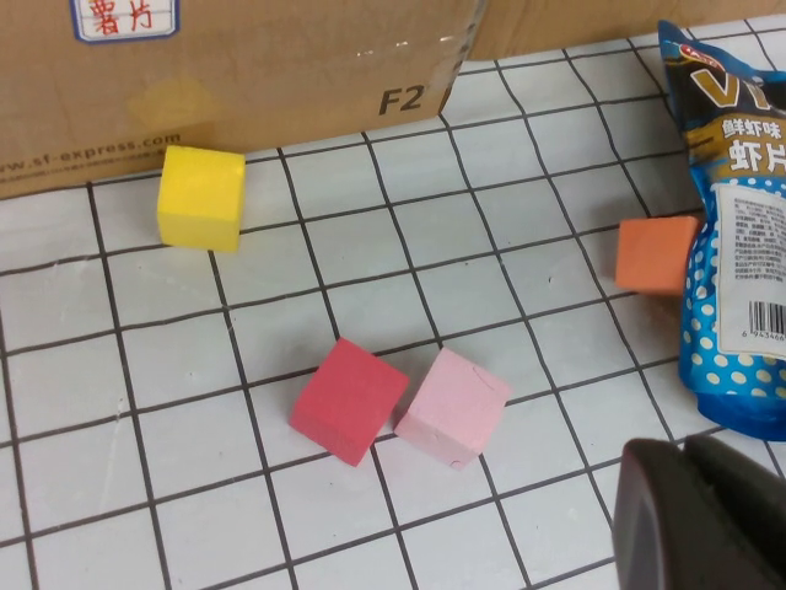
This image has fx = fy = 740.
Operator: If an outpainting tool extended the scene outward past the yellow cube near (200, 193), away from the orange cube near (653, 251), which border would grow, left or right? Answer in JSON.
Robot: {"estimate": "left"}
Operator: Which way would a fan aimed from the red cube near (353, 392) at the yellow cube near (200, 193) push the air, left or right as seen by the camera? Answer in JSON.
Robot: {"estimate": "left"}
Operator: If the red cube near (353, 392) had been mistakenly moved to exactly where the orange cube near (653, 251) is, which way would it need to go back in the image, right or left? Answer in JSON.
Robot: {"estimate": "left"}
